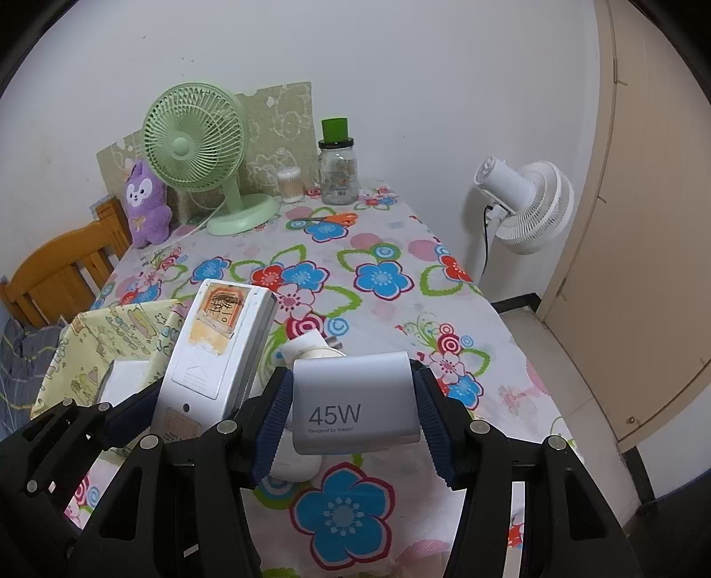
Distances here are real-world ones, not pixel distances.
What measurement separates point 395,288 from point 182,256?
41.7 cm

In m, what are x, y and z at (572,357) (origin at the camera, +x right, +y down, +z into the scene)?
(1.078, 0.257, 1.008)

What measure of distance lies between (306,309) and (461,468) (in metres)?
0.292

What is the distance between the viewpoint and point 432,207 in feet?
2.512

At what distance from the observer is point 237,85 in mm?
426

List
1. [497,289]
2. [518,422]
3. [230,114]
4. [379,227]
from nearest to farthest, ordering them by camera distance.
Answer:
[518,422]
[230,114]
[379,227]
[497,289]

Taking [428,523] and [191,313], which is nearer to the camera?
[191,313]

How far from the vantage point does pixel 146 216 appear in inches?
18.74

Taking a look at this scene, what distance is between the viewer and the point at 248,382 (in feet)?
0.398

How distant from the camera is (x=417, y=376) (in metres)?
0.114

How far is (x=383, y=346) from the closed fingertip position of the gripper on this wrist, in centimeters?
16.8

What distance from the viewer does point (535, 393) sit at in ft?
0.759

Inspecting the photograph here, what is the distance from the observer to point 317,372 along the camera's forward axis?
0.392 feet

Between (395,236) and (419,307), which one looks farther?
(395,236)

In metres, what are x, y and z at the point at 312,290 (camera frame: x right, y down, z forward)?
(-0.055, -0.019, 0.365)

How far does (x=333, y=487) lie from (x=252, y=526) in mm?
81

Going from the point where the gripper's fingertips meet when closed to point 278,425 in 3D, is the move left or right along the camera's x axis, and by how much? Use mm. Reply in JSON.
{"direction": "left", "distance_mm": 29}

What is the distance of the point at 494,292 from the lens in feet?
3.687

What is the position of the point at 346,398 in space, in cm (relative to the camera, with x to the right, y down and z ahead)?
(-0.3, 4.0, 11.4)

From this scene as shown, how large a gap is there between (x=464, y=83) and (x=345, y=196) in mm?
475

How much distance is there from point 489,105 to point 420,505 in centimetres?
88.1

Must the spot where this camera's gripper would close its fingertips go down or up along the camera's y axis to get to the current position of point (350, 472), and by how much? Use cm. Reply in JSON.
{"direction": "down", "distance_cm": 10.4}

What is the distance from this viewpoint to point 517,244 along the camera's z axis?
611mm

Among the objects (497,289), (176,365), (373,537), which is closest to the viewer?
(176,365)

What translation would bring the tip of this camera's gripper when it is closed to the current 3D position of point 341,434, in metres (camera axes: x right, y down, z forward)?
(-0.006, 0.018, -0.023)

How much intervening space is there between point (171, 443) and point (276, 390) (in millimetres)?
46

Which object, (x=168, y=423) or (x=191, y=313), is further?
(x=191, y=313)
